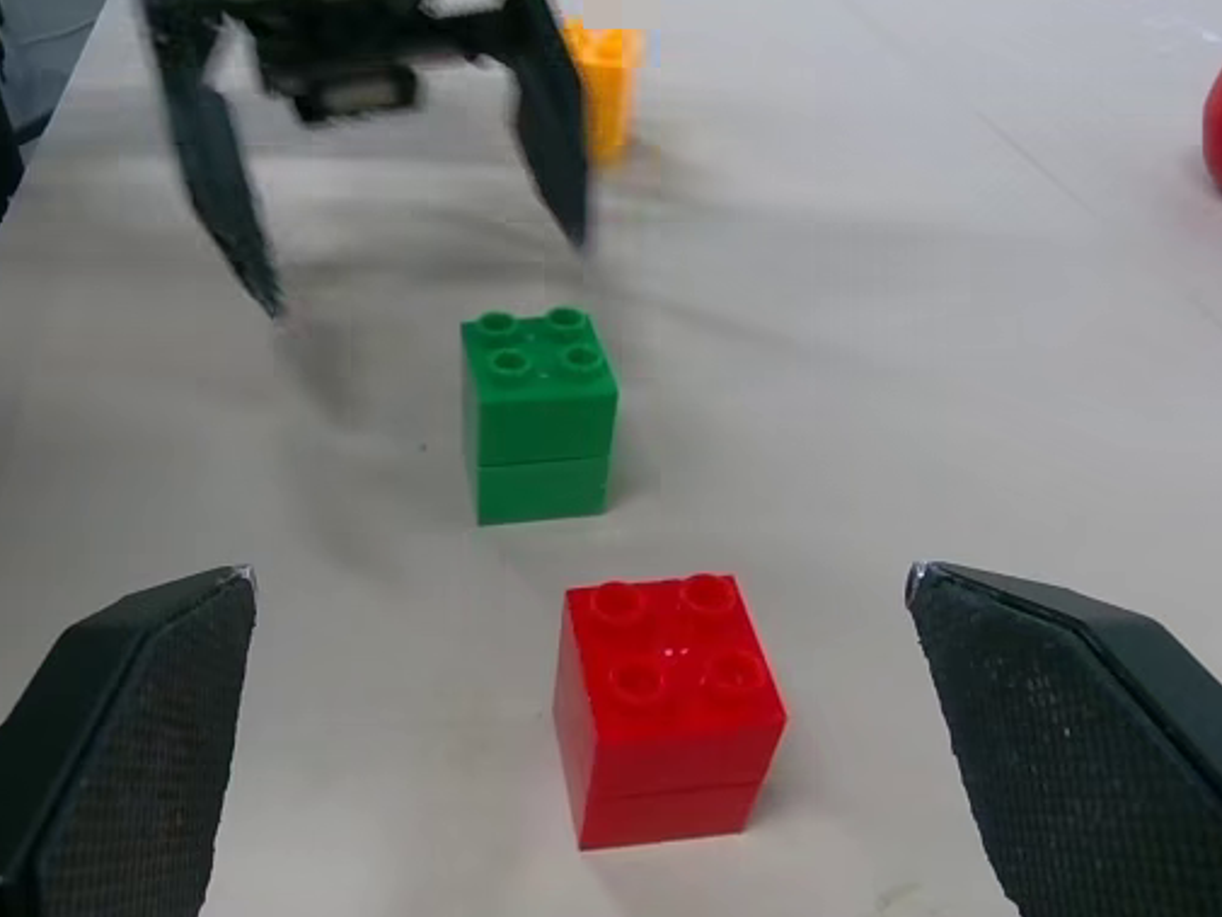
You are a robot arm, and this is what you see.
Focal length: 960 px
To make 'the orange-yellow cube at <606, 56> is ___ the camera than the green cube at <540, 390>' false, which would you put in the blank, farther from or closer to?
closer to
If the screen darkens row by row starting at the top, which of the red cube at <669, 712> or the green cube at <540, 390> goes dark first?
the green cube
